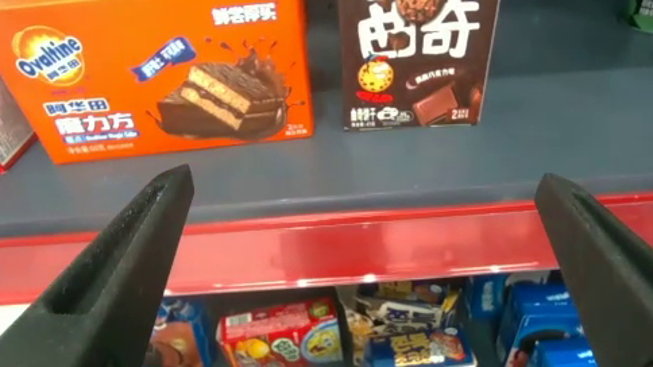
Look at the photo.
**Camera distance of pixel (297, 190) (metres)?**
0.240 m

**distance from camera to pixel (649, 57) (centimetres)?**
33.6 cm

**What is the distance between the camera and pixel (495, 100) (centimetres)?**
30.0 cm

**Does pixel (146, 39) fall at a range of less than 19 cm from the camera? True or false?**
false

